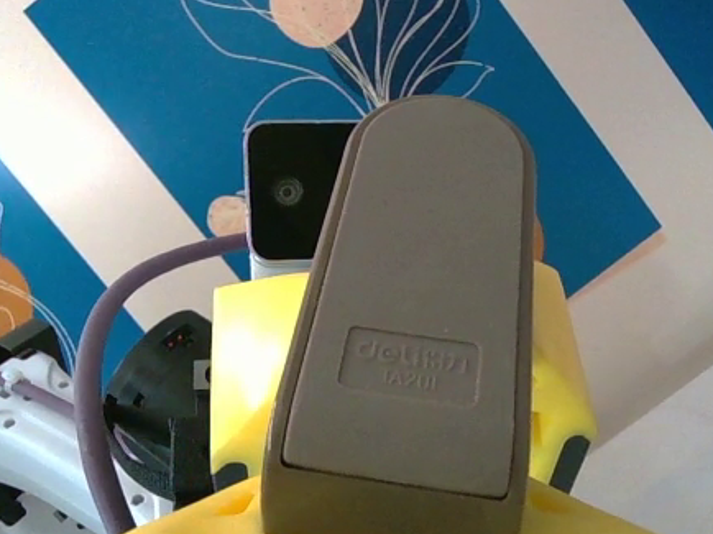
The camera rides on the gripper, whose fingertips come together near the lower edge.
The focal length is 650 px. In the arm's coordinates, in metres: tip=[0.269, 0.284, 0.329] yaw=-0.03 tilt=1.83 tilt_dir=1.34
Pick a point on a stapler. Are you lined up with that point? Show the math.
Stapler: pixel (406, 362)
Where the gripper would land if lowered vertically: below the image
Gap right in the image ≈ 0.017 m
Gap up in the image ≈ -0.014 m (measured in the arm's xy plane; from this camera angle, the point appears above the landing spot)
Image right, in the arm's axes = (cos(yaw), sin(yaw)) = (cos(-0.03), sin(-0.03)) = (1.000, -0.030)
Image up, in the arm's axes = (-sin(yaw), cos(yaw)) = (0.030, 1.000)
Move = gap right × image right + gap up × image up = 0.017 × (1.000, -0.030) + (-0.014) × (0.030, 1.000) = (0.017, -0.015) m
Goal = tip + move = (0.269, 0.284) + (0.017, -0.015) = (0.286, 0.269) m
Distance to move = √(0.017² + (-0.015)²) = 0.023 m
Lined up (within 0.02 m)? 0.023 ≥ 0.02, so no
